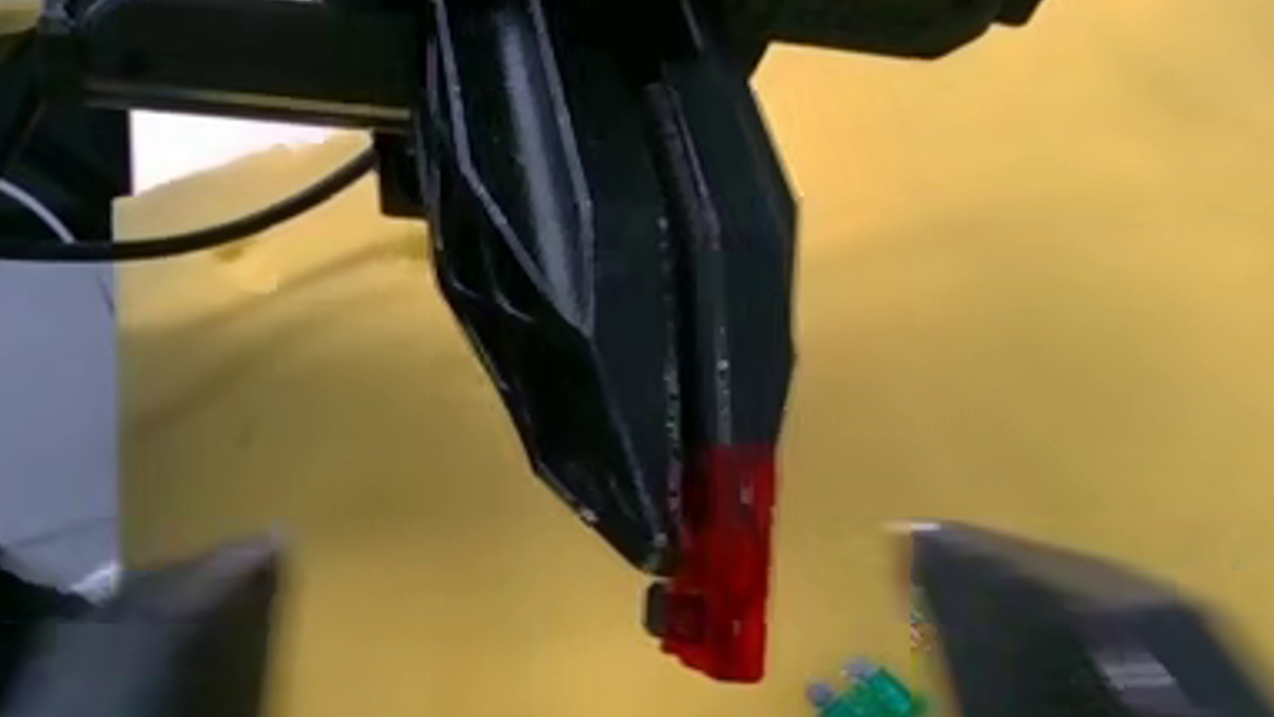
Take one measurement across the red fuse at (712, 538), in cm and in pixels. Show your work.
Real size ~ 1.9 cm
Opposite edges: (704, 674), (718, 444)
Size in the image = sqrt((718 - 704)**2 + (674 - 444)**2) = 230 px
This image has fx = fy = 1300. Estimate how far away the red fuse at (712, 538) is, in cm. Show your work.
Distance from the camera = focal length * real size / size in the image = 1300 * 1.9 / 230 = 10.7 cm
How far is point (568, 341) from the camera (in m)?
0.112
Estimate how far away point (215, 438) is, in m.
0.341
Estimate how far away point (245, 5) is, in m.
0.152
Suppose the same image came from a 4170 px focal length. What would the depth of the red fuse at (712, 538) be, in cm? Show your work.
Distance from the camera = focal length * real size / size in the image = 4170 * 1.9 / 230 = 34.4 cm
